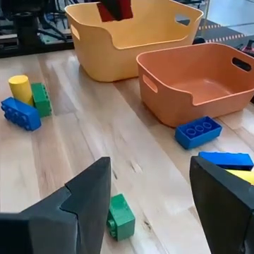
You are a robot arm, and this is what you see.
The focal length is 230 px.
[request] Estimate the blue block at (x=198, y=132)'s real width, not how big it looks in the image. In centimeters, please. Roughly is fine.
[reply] 4
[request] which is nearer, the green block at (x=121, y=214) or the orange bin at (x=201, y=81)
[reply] green block
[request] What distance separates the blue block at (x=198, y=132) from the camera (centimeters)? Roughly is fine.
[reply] 34
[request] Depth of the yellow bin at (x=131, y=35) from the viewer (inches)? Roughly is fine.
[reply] 24
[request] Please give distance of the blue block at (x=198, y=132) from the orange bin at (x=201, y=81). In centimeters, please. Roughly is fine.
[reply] 19
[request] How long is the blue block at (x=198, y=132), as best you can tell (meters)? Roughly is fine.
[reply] 0.07
